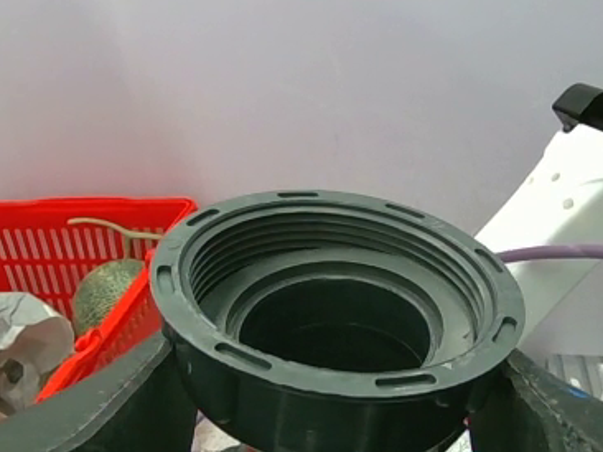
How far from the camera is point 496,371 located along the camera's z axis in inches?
4.43

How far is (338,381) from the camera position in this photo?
3.79 inches

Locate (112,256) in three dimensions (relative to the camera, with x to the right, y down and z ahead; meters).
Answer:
(-0.237, 0.039, 0.830)

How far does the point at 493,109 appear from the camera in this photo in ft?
2.284

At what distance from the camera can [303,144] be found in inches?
29.93

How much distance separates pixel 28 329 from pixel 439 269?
67.1cm

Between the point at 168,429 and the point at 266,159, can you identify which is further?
the point at 266,159

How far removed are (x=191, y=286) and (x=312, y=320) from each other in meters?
0.035

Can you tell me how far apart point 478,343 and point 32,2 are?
778 millimetres

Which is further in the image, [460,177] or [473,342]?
[460,177]

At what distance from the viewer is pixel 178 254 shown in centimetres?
12.3

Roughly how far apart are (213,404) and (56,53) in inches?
29.96

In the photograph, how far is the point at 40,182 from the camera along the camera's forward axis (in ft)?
2.828

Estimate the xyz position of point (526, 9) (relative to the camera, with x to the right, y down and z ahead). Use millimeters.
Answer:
(227, -218, 646)

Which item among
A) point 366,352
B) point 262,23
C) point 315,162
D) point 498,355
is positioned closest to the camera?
point 498,355

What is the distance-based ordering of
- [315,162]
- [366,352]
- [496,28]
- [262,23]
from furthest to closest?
[315,162], [262,23], [496,28], [366,352]

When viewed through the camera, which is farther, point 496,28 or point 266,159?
point 266,159

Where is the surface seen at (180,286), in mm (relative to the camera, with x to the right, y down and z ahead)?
(-21, 11, 116)

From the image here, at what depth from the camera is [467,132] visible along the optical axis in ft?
2.340

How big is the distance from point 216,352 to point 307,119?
661 mm

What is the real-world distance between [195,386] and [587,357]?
2.692ft

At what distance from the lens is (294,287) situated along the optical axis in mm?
142

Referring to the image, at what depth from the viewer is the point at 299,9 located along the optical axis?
2.283 ft
